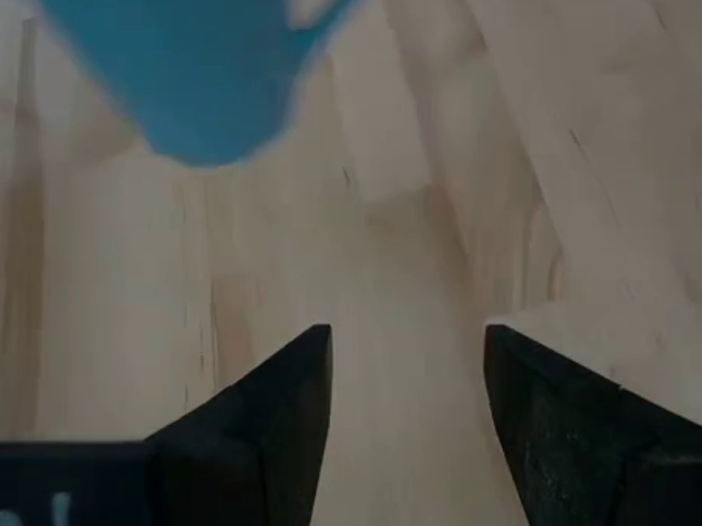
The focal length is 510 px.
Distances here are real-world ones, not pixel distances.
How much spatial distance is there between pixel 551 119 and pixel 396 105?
0.288 ft

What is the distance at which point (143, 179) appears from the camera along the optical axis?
320 millimetres

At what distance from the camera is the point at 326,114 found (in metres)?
0.30

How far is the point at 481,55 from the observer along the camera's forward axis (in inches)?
11.52

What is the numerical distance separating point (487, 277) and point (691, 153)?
12.1cm

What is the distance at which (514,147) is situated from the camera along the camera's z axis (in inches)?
10.58

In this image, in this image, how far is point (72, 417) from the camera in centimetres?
27.7

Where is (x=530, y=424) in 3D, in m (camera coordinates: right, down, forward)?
(0.030, 0.027, 0.082)

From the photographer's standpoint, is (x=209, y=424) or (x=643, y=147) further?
(x=643, y=147)

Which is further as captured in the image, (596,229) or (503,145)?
(503,145)

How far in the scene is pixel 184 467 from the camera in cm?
4.1

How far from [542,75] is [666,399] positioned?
18.0 centimetres

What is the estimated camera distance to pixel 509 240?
0.829 feet

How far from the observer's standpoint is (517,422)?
3.42 inches

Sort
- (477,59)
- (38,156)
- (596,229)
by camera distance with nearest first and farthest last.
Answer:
(596,229)
(477,59)
(38,156)

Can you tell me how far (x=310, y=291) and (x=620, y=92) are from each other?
0.649 ft

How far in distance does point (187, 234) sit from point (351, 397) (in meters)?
0.14

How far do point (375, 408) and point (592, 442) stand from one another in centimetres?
18.5

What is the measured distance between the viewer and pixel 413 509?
8.77 inches

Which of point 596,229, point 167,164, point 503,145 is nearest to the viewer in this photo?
point 596,229

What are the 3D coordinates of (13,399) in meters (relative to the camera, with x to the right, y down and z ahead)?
(-0.190, 0.077, 0.289)

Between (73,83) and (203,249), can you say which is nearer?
(203,249)

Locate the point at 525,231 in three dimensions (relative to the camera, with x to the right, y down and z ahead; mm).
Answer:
(89, -16, 252)
